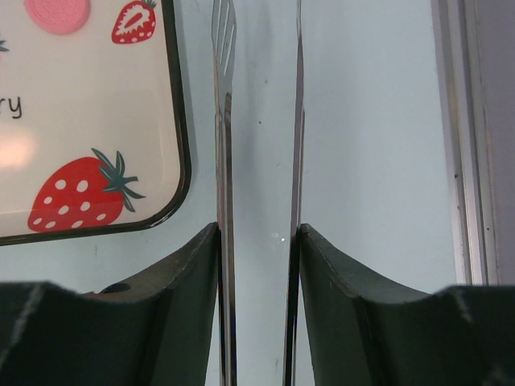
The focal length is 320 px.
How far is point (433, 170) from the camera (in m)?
0.26
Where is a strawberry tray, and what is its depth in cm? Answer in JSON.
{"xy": [95, 156], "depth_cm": 24.2}
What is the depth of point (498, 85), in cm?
28.4
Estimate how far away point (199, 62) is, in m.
0.25
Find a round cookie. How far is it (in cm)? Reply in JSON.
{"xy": [58, 16], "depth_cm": 23.4}
